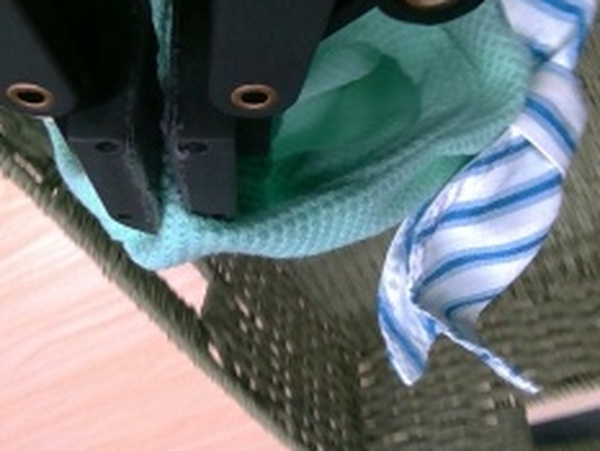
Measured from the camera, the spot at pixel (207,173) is 3.4in away.
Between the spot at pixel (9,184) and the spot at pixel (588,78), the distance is 12.1in.
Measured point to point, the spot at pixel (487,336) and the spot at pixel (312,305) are 4.0in apart.
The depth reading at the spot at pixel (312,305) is 13.8in.
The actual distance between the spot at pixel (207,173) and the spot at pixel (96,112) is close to 0.8in.
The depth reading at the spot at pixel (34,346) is 15.8in.
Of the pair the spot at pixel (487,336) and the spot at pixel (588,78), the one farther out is the spot at pixel (487,336).
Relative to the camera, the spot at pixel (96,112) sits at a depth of 2.9in.
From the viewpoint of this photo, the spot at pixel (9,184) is 12.3in away.
